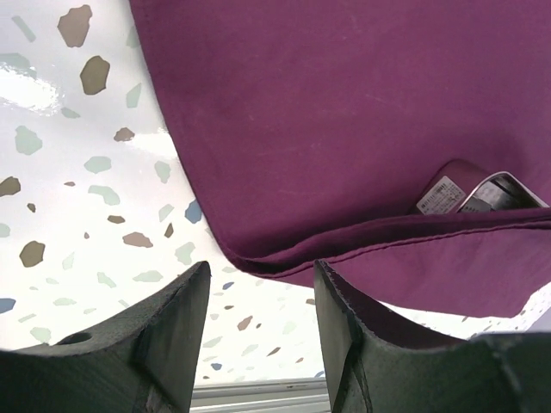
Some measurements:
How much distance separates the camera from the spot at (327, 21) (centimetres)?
20 cm
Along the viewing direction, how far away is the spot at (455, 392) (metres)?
0.04 m
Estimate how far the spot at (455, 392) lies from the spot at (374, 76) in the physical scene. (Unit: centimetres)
23 cm
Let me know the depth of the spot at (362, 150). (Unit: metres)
0.27 m
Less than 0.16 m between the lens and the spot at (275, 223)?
No
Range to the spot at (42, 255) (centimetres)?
21 cm
